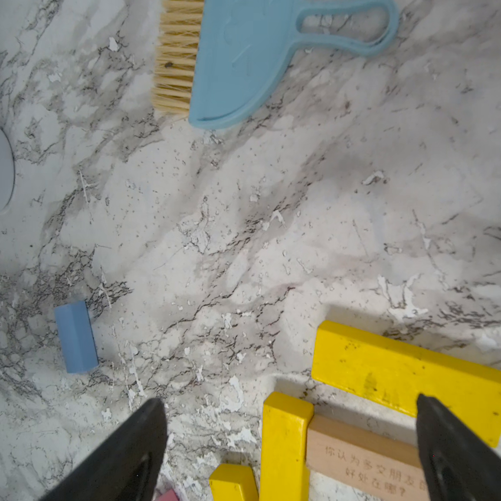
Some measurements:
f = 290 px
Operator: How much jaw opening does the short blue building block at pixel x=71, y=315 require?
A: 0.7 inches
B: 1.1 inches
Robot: B
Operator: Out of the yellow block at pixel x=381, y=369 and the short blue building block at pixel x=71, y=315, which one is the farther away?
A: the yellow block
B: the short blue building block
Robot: B
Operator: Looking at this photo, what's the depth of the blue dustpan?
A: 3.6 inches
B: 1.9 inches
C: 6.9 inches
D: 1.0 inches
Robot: C
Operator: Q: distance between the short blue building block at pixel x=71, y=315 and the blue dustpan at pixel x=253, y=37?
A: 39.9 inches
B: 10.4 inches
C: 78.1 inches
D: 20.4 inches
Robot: B
